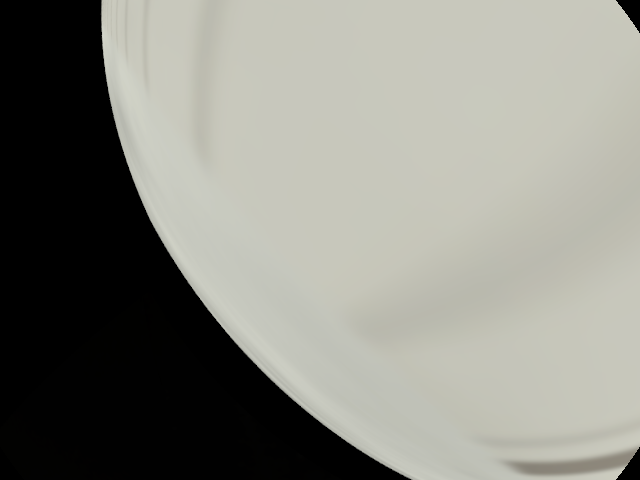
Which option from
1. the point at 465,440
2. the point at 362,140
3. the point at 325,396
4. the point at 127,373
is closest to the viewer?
the point at 362,140

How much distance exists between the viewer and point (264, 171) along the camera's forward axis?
3.51 inches

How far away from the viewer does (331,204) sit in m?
0.074

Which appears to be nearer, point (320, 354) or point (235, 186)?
point (235, 186)

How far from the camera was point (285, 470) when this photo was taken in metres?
0.889

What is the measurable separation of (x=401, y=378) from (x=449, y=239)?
0.098 meters

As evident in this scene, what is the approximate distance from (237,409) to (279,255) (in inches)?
55.71

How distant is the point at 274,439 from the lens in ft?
3.257

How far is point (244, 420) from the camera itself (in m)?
1.005

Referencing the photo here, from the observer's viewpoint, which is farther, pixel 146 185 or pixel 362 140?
pixel 146 185

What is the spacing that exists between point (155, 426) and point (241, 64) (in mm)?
1648

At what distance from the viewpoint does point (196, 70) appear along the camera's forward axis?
8.2cm

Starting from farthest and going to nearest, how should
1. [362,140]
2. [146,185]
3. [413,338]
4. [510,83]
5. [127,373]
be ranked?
[127,373]
[146,185]
[413,338]
[362,140]
[510,83]

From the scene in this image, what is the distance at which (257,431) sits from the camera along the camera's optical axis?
0.991 m

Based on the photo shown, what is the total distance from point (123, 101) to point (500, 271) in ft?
1.970

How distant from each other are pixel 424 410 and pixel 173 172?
0.302 metres

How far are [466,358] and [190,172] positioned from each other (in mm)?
207

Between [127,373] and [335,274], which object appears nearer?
[335,274]

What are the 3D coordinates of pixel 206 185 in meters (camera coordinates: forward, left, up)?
(0.144, 0.079, 0.038)

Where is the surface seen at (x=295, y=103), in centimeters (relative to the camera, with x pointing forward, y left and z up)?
(6.0, 0.7, 4.1)

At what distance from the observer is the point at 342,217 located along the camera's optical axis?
0.074 meters

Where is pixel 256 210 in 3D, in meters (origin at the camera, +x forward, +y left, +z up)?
(0.112, 0.032, 0.015)

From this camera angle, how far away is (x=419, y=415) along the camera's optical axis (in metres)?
0.124
